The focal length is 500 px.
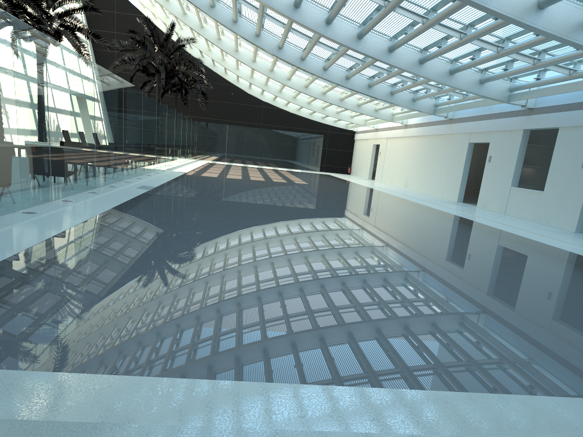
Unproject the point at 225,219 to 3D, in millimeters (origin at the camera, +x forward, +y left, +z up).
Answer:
(9376, 1201, -26)

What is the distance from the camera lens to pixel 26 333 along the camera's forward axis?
3199 mm

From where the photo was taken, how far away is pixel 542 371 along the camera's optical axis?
3.40m

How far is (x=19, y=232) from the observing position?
6.29 meters

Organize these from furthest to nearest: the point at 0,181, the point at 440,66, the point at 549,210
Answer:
the point at 440,66 → the point at 549,210 → the point at 0,181

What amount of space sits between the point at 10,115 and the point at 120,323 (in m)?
5.24

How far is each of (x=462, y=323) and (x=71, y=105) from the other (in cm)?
863

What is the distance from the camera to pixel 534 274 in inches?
276

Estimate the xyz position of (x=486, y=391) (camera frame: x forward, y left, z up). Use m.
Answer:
(2.99, -1.21, -1.06)

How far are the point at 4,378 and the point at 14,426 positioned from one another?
588 mm

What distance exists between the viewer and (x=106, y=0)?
3773 cm

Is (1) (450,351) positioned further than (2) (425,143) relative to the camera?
No

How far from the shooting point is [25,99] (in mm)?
7975

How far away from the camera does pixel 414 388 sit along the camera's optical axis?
115 inches

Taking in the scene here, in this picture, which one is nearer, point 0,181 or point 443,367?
point 443,367

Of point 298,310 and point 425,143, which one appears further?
point 425,143

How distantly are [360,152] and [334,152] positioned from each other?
9.37 ft

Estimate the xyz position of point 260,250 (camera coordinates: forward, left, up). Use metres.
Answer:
(6.80, 0.42, -0.42)

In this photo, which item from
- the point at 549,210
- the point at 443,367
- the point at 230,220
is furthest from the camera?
the point at 549,210

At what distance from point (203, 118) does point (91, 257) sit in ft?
115

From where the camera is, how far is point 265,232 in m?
8.31

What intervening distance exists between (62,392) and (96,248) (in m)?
3.63

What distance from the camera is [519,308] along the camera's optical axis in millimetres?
5066
